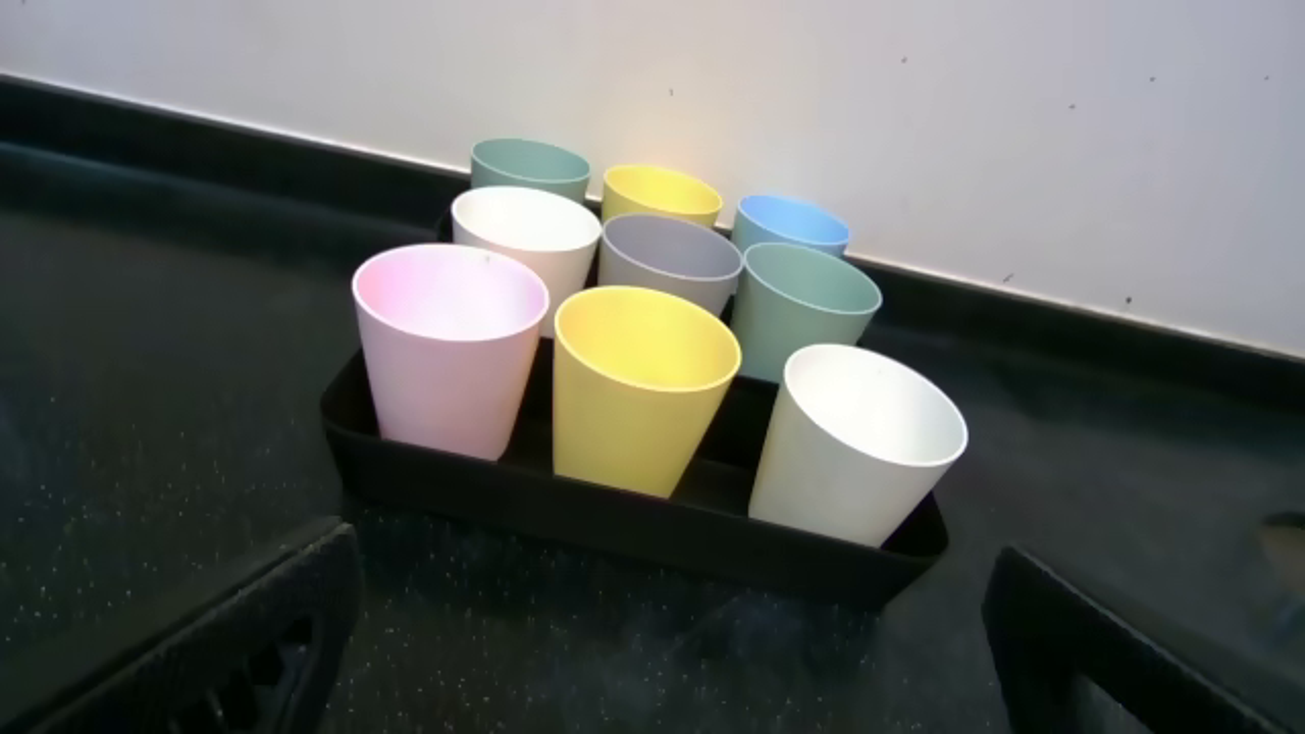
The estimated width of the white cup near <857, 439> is 66mm.
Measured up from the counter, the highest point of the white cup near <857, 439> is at 88mm.
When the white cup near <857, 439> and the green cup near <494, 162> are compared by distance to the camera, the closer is the white cup.
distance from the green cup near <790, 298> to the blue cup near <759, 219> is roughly 120mm
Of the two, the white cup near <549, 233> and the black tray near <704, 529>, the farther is the white cup.
